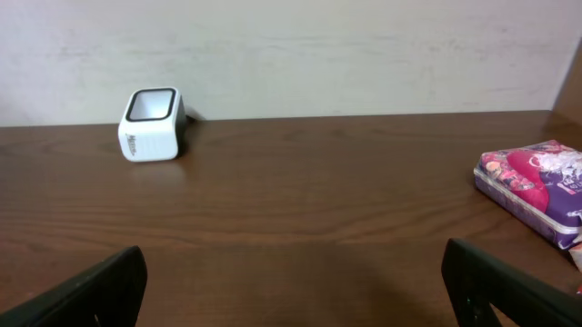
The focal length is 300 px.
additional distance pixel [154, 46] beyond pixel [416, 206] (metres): 0.156
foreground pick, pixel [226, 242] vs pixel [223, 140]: pixel [226, 242]
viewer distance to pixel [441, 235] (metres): 0.322
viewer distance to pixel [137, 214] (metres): 0.362
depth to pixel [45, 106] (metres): 0.582
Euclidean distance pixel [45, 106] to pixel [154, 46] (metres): 0.270
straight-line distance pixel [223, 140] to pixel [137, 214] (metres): 0.208
